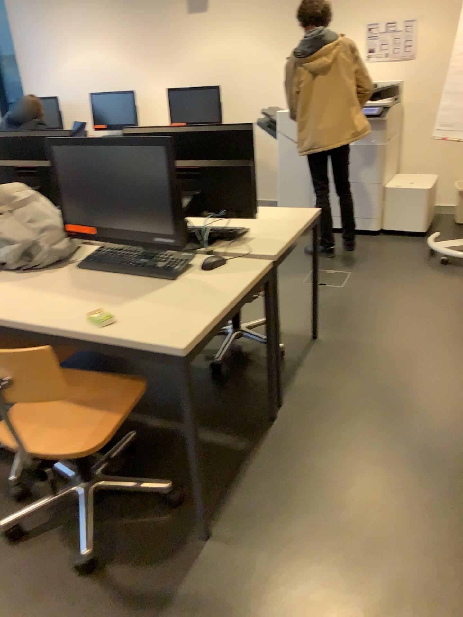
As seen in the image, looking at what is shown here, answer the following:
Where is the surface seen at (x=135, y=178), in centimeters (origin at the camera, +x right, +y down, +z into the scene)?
(-35, -45, 185)

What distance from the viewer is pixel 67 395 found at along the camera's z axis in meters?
1.62

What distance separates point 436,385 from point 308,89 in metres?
2.17

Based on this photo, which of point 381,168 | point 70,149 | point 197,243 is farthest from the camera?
point 381,168

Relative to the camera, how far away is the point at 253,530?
5.58ft

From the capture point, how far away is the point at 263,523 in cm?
173

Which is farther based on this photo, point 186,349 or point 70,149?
point 70,149

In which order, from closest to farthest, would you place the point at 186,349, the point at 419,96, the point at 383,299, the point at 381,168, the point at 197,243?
the point at 186,349, the point at 197,243, the point at 383,299, the point at 381,168, the point at 419,96

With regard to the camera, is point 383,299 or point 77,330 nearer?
point 77,330

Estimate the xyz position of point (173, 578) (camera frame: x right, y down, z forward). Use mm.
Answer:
(-174, 847, 1567)

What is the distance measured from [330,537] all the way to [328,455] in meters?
0.39

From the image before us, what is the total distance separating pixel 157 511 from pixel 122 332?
0.71 meters

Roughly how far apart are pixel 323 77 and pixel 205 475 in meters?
2.69

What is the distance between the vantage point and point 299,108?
3582 millimetres

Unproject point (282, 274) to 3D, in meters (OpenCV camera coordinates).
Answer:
(0.38, -0.20, 3.76)

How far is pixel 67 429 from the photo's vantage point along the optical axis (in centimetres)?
161

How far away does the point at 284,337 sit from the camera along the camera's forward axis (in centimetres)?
287

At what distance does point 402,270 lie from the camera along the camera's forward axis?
368 cm

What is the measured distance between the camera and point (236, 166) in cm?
212

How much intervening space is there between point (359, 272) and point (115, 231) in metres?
2.17

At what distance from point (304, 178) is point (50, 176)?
2.65 meters

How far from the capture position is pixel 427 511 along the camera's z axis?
1.72 m

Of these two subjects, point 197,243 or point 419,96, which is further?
point 419,96
